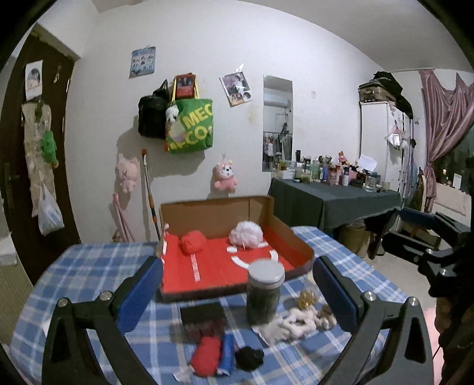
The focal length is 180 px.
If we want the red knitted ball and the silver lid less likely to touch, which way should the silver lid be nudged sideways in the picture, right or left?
right
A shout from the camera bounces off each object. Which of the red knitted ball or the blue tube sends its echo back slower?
the red knitted ball
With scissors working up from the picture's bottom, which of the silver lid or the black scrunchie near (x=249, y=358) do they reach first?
the black scrunchie
